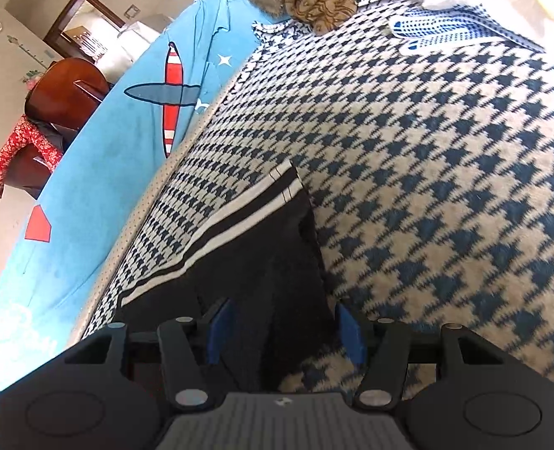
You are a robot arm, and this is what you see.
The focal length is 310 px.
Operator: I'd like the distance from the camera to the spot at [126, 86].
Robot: 17.5 inches
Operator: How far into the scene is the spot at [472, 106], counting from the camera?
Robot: 6.4 inches
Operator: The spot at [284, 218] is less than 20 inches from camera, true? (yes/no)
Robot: yes
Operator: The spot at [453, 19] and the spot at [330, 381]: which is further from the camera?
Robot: the spot at [453, 19]
